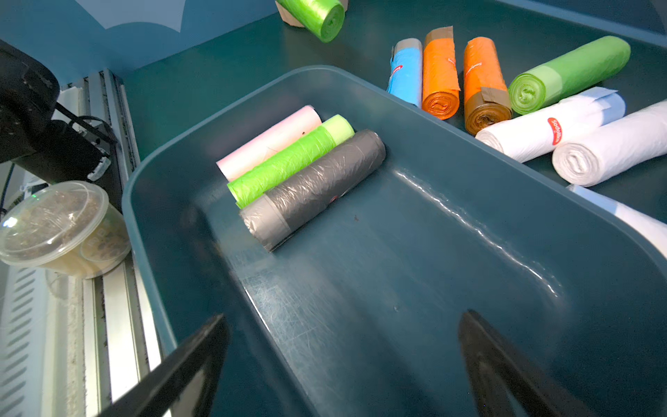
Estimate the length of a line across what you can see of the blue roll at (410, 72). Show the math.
Actual span ≈ 4.2 cm
Opposite edges: (391, 72), (422, 73)
Span in the image = √((422 - 391)² + (73 - 72)²) = 31 px
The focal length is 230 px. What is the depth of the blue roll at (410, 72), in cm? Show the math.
Depth = focal length × actual span / span in the image = 230 × 4.2 / 31 = 31.2 cm
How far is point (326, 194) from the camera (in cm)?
23.1
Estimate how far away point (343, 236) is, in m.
0.238
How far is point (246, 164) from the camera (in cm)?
25.8
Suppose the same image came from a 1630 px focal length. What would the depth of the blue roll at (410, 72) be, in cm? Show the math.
Depth = focal length × actual span / span in the image = 1630 × 4.2 / 31 = 220.8 cm
